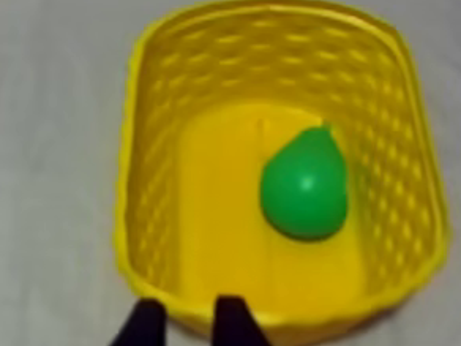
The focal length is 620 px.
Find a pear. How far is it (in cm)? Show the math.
Pixel: (302, 176)
Endpoints: (303, 131), (303, 239)
Span in pixels = 239 - 131 = 108 px
Real span ~ 7.2 cm
Depth = focal length * real span / span in pixels = 620 * 7.2 / 108 = 41.3 cm
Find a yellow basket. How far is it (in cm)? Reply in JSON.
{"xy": [254, 67], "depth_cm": 44.4}
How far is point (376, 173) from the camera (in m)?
0.410
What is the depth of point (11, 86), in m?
0.497
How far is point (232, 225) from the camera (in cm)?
42.8
